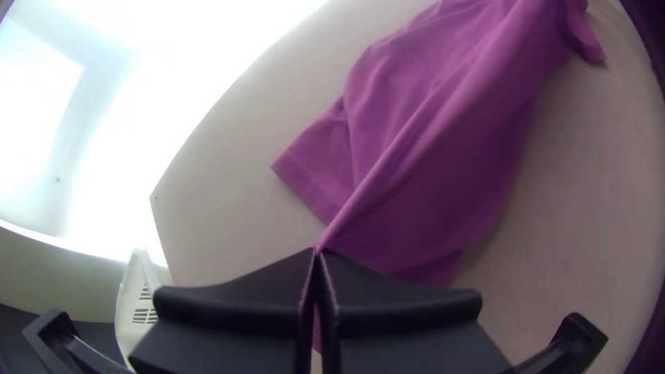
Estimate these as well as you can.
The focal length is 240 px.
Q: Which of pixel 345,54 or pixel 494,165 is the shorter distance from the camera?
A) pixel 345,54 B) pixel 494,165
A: B) pixel 494,165
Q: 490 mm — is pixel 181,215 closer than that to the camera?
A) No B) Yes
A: B) Yes
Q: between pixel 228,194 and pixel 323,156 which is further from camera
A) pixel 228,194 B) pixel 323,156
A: A) pixel 228,194
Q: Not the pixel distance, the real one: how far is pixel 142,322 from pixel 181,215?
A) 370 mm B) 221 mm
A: A) 370 mm
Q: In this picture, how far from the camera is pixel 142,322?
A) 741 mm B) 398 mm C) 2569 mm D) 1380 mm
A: B) 398 mm
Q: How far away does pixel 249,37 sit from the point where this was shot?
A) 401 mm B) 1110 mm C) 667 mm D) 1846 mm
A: A) 401 mm
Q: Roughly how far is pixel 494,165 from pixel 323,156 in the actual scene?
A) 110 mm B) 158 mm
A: B) 158 mm
